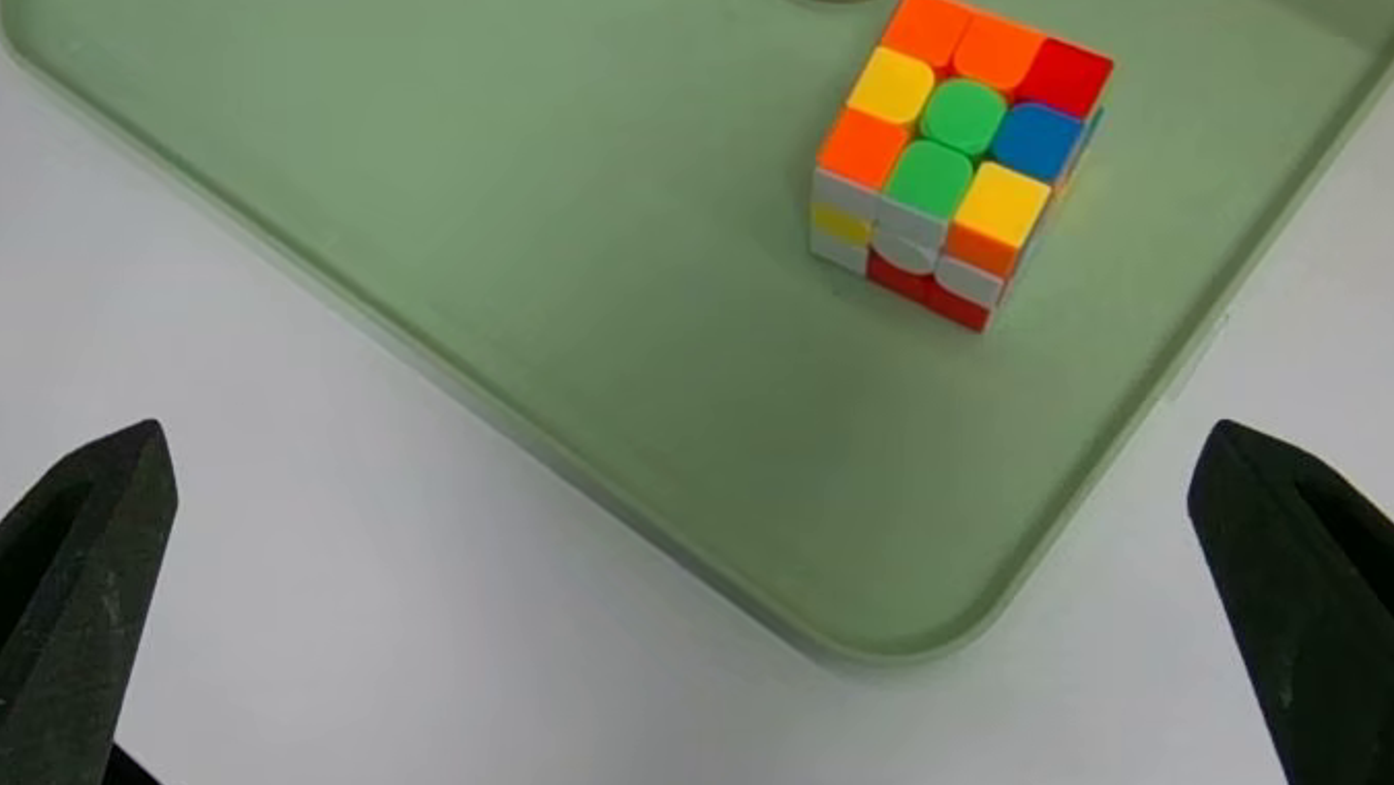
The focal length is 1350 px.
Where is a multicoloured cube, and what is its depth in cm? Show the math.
Position in the image: (969, 116)
Endpoints: (882, 284), (1016, 23)
Span in pixels = √((1016 − 882)² + (284 − 23)²) = 293 px
Physical span ≈ 7.3 cm
Depth = focal length × physical span ÷ span in pixels = 1350 × 7.3 ÷ 293 = 33.6 cm
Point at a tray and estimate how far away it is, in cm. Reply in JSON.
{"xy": [436, 27], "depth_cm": 42.3}
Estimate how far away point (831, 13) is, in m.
0.402
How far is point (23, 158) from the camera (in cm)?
44.1
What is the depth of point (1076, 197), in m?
0.377
